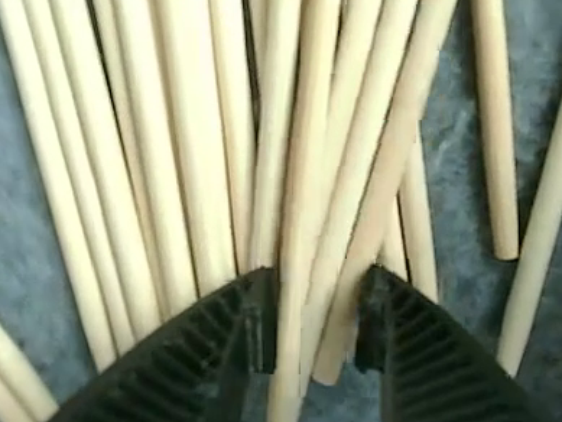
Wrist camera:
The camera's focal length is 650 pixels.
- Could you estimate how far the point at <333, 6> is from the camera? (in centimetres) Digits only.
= 11.4
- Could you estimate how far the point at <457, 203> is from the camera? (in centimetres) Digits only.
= 12.8
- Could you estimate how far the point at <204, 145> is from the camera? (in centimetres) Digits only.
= 12.0
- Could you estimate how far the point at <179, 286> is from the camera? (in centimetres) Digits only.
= 12.7
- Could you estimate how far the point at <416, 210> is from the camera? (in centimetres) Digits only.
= 12.5
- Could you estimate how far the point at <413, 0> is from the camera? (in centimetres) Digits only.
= 11.3
